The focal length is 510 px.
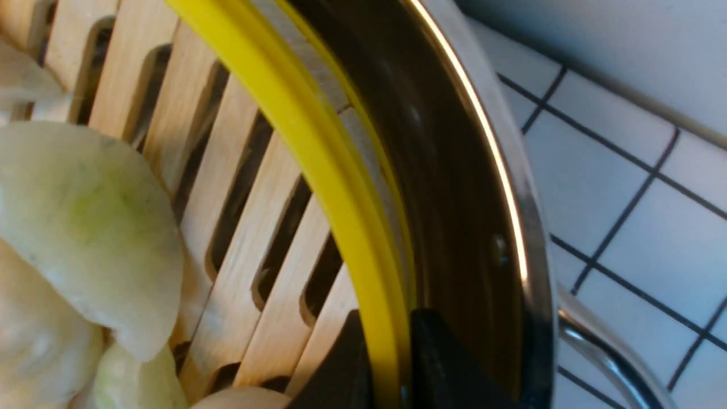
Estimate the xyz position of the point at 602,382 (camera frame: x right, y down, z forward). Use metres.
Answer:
(0.081, 0.060, 0.183)

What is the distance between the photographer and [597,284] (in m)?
0.183

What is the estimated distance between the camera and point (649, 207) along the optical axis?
0.181 m

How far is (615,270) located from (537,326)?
0.264 ft

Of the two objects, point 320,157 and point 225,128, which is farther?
point 225,128

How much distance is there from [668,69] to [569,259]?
0.074m

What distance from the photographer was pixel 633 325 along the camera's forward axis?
0.182 m

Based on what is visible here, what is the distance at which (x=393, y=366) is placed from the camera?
85mm

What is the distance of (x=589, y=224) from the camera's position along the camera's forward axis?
7.20 inches

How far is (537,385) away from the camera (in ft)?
0.386

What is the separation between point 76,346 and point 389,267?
0.102m

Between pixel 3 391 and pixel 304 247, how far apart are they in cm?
8.7

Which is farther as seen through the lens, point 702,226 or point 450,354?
point 702,226

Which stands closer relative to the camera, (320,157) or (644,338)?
(320,157)

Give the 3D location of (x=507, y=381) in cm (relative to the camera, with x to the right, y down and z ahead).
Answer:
(3.1, 3.9, 12.0)

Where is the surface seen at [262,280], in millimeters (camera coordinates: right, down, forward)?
(-31, 18, 141)

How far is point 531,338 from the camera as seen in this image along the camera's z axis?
0.118 m

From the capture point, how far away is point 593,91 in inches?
7.20

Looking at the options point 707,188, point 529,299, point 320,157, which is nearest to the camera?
point 320,157

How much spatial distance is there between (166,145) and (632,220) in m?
0.154

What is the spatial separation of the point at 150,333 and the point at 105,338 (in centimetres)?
1.4

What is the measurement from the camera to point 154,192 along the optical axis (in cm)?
13.8

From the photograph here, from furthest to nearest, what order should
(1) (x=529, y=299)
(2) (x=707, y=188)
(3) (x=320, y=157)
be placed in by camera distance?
(2) (x=707, y=188) > (1) (x=529, y=299) > (3) (x=320, y=157)
